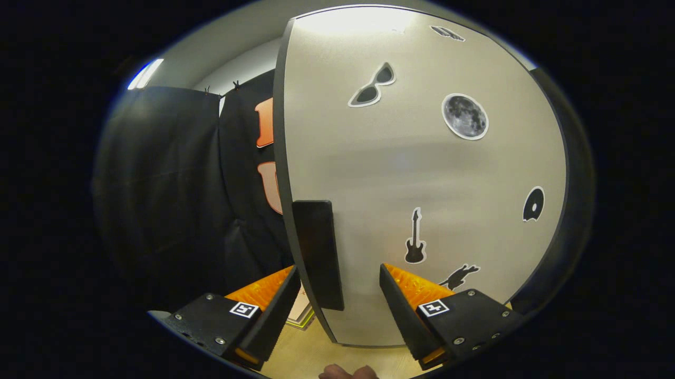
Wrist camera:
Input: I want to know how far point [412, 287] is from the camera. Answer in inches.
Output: approx. 4.0 in
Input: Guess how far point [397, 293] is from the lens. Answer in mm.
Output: approx. 97 mm
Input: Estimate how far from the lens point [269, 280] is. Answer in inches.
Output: approx. 4.4 in
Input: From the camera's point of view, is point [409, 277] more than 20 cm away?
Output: no
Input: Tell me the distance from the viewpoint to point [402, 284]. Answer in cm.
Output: approx. 10.9 cm
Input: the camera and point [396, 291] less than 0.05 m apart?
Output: no
